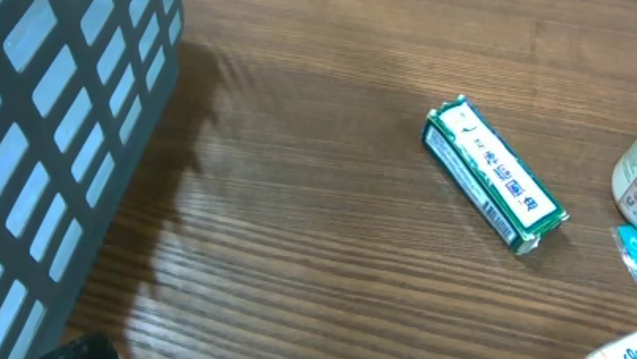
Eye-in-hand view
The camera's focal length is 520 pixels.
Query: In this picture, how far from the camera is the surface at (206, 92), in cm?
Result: Roughly 35 cm from the viewpoint.
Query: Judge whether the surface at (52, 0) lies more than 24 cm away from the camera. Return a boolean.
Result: False
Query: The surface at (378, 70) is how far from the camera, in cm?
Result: Depth: 36 cm.
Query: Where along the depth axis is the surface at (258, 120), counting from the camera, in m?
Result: The surface at (258, 120) sits about 0.34 m away.
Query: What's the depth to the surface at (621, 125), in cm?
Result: I'd estimate 33 cm.
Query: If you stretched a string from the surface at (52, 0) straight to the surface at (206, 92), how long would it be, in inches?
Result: About 7 in.
